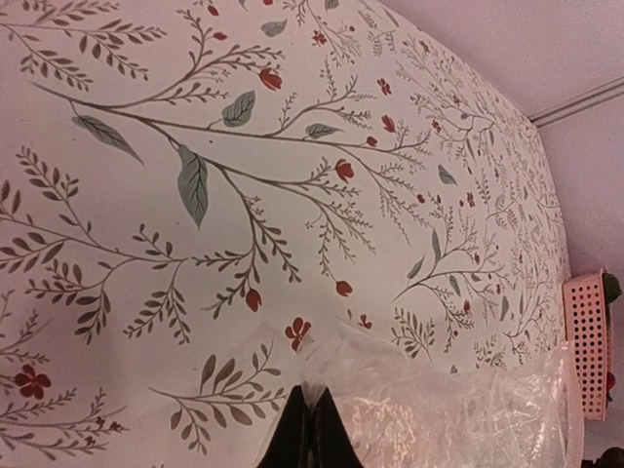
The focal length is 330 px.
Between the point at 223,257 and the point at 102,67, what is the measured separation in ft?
0.38

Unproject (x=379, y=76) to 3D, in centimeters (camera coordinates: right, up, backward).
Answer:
(6.1, 13.2, -26.2)

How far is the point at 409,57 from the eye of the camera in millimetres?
309

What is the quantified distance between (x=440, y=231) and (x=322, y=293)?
0.439ft

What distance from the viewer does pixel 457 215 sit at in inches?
11.17

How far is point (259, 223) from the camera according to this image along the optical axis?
6.54 inches

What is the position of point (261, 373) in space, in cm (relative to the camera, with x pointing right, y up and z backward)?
(-2.3, -6.9, -14.8)

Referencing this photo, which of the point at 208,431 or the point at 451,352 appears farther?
the point at 451,352

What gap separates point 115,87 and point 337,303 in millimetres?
164

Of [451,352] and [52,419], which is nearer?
[52,419]

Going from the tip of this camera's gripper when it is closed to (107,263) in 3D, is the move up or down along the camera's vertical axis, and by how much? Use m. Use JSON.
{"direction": "up", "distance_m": 0.038}

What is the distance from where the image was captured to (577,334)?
452mm

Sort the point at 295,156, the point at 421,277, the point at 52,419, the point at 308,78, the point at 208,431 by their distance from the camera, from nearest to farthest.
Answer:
the point at 52,419 → the point at 208,431 → the point at 295,156 → the point at 308,78 → the point at 421,277

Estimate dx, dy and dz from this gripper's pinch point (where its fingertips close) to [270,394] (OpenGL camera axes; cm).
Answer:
(-1.9, -2.8, -5.4)

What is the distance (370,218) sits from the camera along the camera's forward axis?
214 millimetres

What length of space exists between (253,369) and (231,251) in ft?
0.19

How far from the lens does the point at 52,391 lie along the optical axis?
93 mm

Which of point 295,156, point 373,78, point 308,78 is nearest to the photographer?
point 295,156

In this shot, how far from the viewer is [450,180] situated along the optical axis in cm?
29.0

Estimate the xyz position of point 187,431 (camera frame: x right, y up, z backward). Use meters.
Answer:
(-0.053, -0.088, -0.120)

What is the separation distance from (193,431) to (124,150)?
0.13m

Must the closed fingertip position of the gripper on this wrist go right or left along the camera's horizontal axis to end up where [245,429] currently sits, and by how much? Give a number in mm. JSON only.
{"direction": "left", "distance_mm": 30}

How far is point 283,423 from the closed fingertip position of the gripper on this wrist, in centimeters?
2.5

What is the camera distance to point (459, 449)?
8.46 inches

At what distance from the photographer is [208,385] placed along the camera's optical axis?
0.432 ft

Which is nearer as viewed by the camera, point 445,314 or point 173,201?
point 173,201

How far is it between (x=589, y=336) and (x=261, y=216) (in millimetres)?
627
